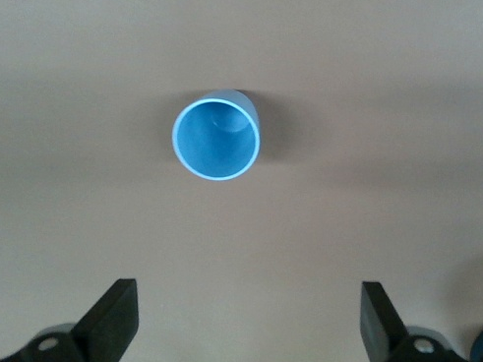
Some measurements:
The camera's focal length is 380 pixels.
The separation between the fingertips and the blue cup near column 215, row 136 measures 291 millimeters.
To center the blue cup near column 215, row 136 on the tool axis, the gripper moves 58 millimeters left and 46 millimeters up.
